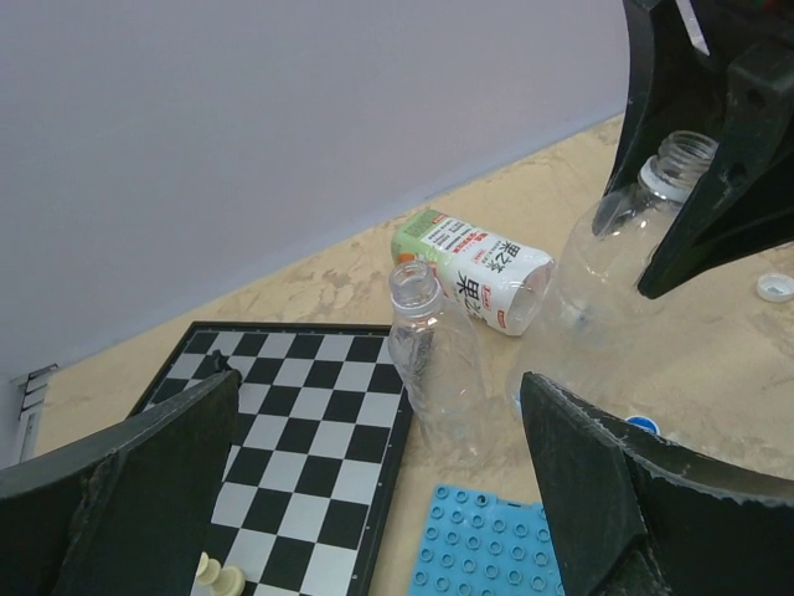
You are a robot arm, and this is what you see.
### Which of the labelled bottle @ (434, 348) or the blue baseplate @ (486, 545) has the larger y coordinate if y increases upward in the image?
the labelled bottle

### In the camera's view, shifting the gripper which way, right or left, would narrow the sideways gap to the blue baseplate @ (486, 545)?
right

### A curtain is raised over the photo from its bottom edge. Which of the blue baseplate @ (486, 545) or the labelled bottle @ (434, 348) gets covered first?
the blue baseplate

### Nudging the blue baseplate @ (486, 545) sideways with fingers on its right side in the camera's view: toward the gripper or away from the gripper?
toward the gripper

